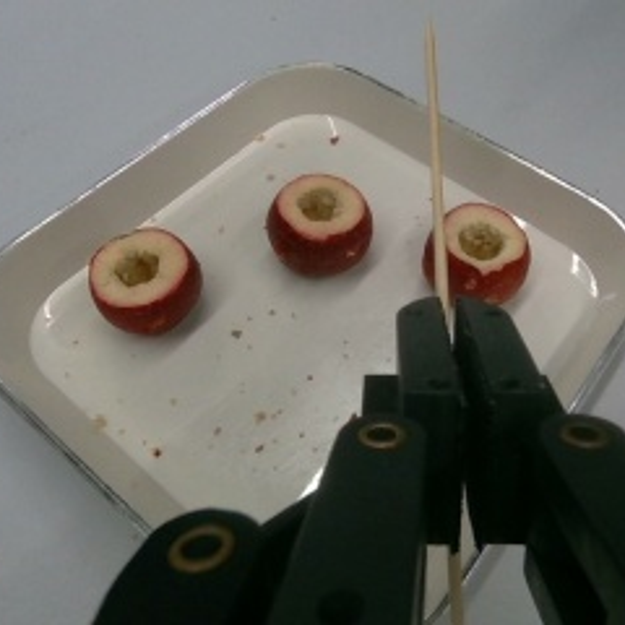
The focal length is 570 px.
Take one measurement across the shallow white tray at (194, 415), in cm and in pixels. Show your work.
Real size ≈ 15.0 cm
Opposite edges: (70, 453), (418, 105)
Apparent size = √((418 − 70)² + (453 − 105)²) = 492 px
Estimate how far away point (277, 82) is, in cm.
20.4
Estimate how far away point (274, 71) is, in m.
0.202
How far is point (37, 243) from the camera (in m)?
0.162
